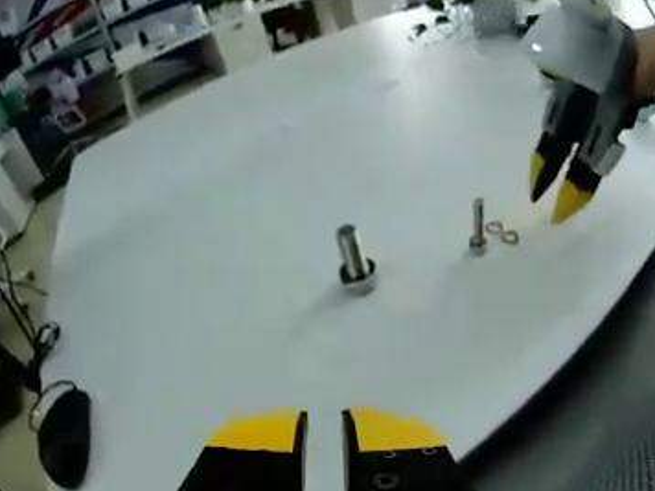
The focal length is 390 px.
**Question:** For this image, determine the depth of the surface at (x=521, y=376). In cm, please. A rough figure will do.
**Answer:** 27cm

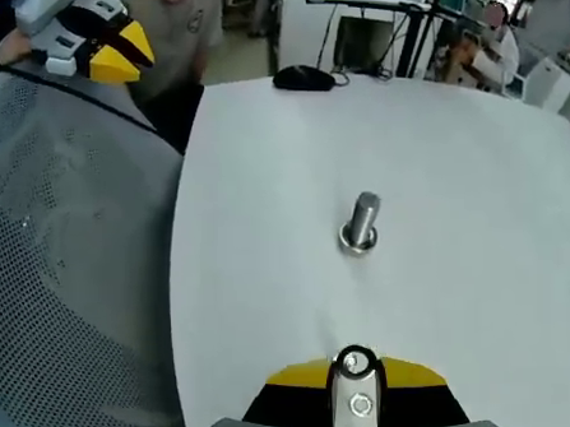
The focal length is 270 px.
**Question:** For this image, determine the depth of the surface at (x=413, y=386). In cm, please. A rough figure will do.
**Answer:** 7cm

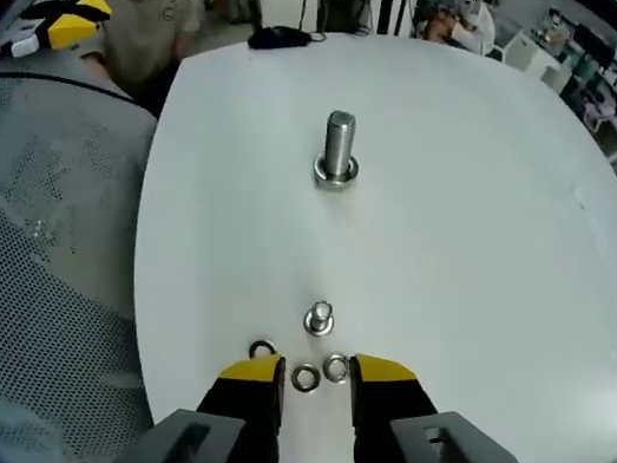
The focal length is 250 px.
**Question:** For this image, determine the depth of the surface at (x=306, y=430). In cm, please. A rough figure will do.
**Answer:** 13cm

